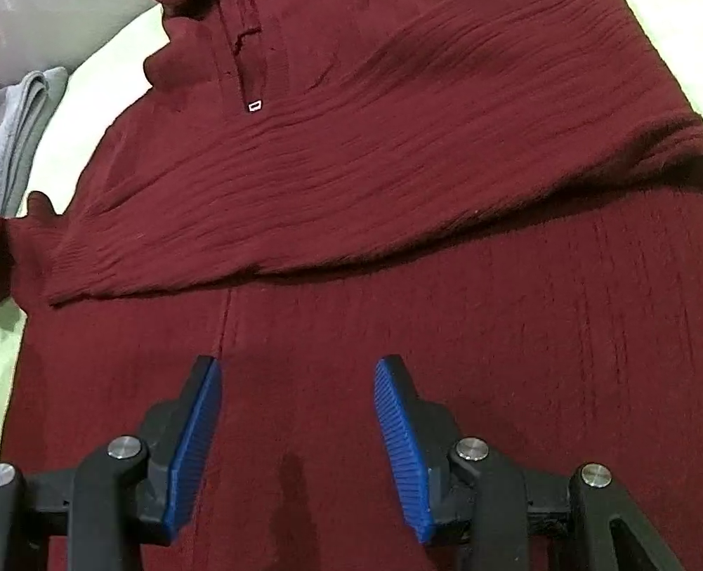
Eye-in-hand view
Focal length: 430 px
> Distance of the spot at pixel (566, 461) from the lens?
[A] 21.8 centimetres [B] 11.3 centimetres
B
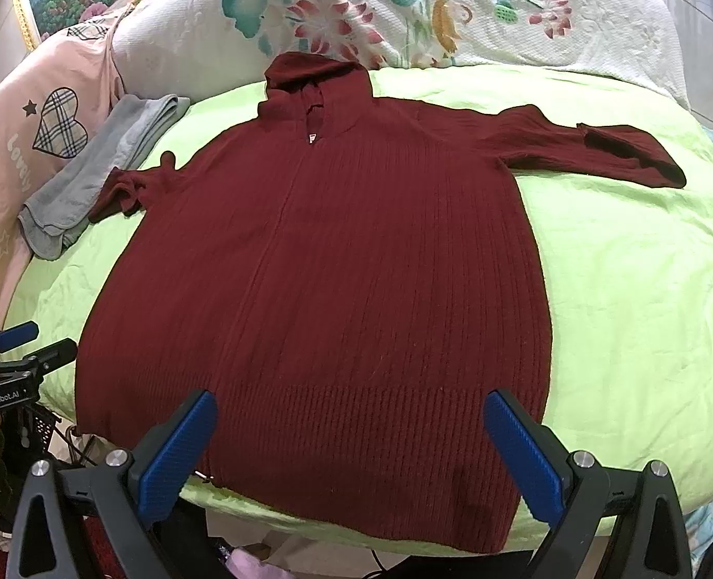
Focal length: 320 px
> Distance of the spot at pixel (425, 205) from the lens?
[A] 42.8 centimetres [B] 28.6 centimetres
B
